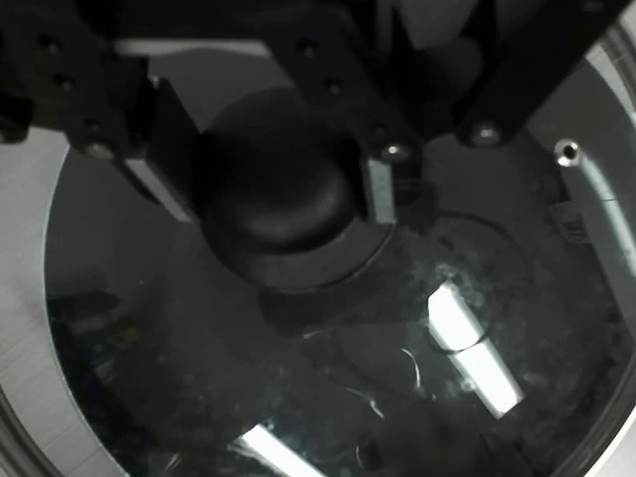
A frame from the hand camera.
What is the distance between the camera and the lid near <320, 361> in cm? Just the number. 20.8
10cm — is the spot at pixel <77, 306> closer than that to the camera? No
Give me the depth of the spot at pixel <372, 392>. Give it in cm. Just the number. 20.4
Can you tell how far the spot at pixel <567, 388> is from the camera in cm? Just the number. 19.6
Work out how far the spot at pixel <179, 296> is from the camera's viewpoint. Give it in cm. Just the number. 21.8
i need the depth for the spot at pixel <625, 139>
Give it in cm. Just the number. 20.5
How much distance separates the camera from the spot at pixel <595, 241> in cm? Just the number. 20.1
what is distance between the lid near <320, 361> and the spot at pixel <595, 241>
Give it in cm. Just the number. 10.6
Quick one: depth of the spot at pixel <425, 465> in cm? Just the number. 19.9
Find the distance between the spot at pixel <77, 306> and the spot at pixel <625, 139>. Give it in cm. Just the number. 20.5
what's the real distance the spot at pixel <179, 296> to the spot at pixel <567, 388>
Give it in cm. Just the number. 13.9
